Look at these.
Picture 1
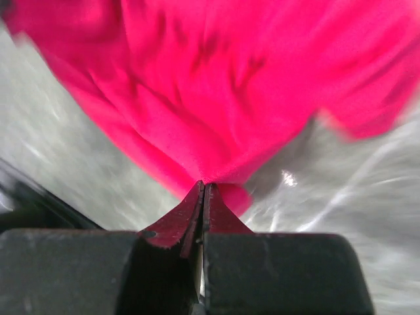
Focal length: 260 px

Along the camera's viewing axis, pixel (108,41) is 26.6 centimetres out.
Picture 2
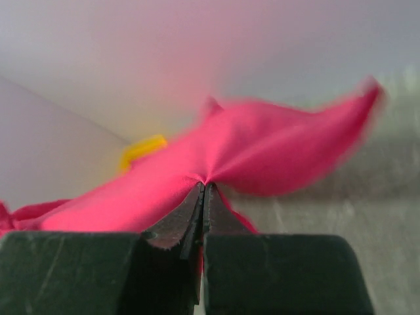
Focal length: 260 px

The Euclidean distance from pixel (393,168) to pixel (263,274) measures 51.5 centimetres.
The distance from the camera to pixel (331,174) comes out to 50.9 centimetres.
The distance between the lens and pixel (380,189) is 44.5 centimetres.
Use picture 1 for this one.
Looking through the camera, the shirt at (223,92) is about 21.9 centimetres away.
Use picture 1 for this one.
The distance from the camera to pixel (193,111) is 23.3 centimetres.
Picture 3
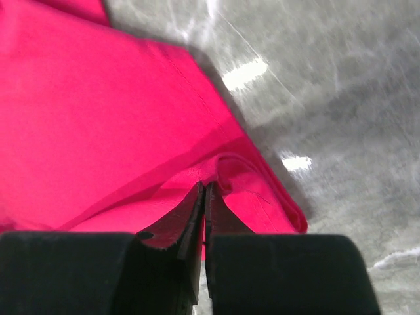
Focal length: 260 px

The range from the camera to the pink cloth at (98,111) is 20.9 centimetres.
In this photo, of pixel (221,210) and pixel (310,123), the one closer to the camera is pixel (221,210).
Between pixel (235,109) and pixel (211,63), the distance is 3.2 centimetres.
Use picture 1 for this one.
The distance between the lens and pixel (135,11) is 24.2 centimetres.
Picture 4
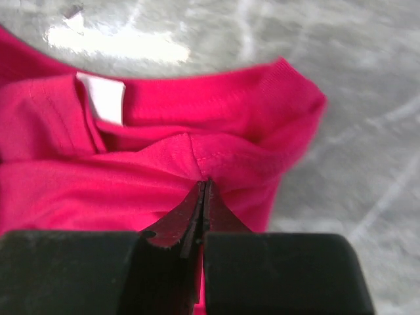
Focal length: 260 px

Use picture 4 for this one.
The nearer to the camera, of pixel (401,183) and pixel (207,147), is pixel (207,147).
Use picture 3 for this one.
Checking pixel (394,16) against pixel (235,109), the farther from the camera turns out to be pixel (235,109).
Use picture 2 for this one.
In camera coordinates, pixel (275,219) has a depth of 54.7 centimetres.
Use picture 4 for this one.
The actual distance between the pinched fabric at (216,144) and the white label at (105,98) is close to 6.2 centimetres.
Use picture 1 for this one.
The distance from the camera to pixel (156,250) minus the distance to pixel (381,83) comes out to -12.7 centimetres.
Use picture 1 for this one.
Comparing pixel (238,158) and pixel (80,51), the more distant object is pixel (80,51).
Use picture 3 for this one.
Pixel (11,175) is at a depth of 31.7 centimetres.
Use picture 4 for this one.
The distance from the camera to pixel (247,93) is 13.9 centimetres.
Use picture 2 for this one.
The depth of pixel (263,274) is 3.1 centimetres.
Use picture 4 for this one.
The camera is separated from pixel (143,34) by 13.8 centimetres.
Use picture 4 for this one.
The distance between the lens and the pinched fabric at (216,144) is 13.8 centimetres.
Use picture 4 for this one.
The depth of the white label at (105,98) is 13.3 centimetres.
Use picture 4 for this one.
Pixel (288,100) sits 13.3 centimetres from the camera.
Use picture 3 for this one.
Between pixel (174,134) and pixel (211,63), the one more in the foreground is pixel (211,63).
